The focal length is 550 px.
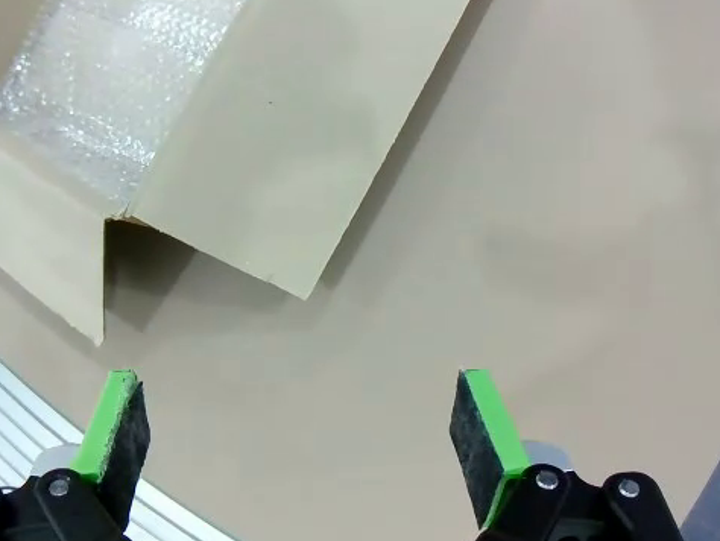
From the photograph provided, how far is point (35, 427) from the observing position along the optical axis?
1.919 ft

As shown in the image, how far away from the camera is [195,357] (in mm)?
400

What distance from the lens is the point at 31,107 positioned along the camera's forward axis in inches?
16.49

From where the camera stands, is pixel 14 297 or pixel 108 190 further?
pixel 14 297

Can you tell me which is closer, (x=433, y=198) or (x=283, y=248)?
(x=283, y=248)

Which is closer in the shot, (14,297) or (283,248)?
(283,248)

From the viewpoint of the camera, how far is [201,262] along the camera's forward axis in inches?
15.84

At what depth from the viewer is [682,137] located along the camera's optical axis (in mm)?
359

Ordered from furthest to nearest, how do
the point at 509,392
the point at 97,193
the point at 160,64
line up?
the point at 160,64, the point at 509,392, the point at 97,193

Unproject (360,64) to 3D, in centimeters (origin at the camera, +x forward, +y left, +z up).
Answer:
(33.5, -0.1, 13.1)

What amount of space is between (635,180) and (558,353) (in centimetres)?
13.7

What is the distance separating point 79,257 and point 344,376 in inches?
7.82

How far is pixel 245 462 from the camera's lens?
0.392m

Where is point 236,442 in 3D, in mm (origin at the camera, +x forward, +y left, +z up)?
(394, 92, -130)

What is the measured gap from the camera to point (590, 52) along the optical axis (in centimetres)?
37.1

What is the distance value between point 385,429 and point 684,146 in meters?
0.305

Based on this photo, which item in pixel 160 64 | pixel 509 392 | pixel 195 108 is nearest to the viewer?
pixel 195 108

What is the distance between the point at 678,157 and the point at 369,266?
0.247 m

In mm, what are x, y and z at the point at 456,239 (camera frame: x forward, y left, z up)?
(379, -67, 21)

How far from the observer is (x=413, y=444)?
37.7 cm

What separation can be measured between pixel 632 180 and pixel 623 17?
133 millimetres

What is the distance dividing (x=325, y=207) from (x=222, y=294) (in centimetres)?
11.0

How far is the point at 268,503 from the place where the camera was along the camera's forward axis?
1.275 feet
